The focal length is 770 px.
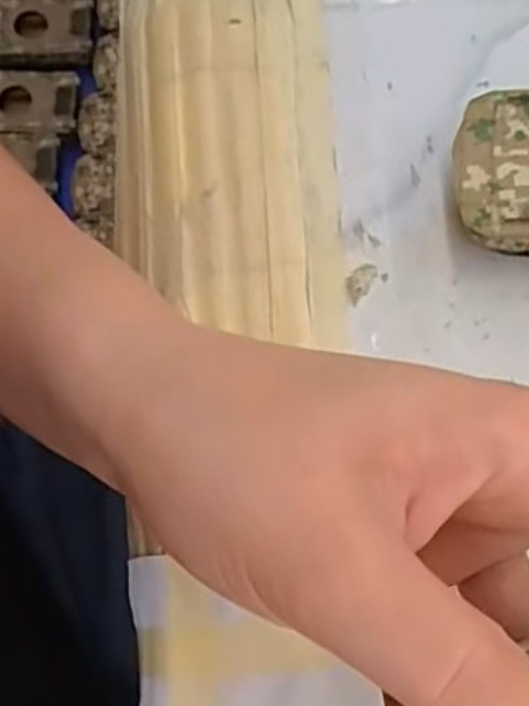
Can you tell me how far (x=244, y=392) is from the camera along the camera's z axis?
14.1 cm

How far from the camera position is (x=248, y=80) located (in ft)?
0.92

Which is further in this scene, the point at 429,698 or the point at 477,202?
the point at 477,202

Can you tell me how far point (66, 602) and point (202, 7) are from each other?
260 mm

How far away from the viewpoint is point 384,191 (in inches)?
10.56

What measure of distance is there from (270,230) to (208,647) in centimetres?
13.5

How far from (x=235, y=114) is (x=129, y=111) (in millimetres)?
41

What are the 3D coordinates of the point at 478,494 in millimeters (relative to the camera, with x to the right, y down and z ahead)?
(41, 27, 142)

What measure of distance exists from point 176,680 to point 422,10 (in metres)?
0.24

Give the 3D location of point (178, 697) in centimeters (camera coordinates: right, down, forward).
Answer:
(-2.5, 10.3, 22.0)

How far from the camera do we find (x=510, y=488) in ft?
0.46

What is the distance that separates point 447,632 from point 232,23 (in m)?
0.23

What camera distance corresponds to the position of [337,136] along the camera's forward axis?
273 millimetres

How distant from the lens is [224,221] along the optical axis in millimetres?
265

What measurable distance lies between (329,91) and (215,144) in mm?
45

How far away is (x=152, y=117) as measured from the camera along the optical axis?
279mm

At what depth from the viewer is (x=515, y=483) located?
14.0 cm

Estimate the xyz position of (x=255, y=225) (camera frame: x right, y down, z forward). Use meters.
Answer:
(-0.002, -0.040, 0.264)

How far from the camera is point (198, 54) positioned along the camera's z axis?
280 millimetres
